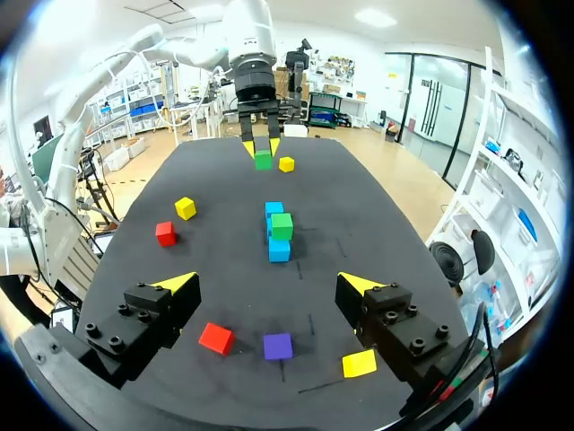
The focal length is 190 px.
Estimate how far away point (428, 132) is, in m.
2.73
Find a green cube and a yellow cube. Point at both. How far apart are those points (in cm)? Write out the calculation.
Green cube: at (282, 222), depth ≈ 27.9 cm
Yellow cube: at (186, 210), depth ≈ 34.7 cm
Gap in the image plane ≈ 18.7 cm
Depth gap = 34.7 − 27.9 = 6.8 cm
Total distance = √(gap in the image plane² + depth gap²) = √(18.7² + 6.8²) = 19.9 cm
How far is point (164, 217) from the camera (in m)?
0.36
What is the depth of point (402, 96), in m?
3.11
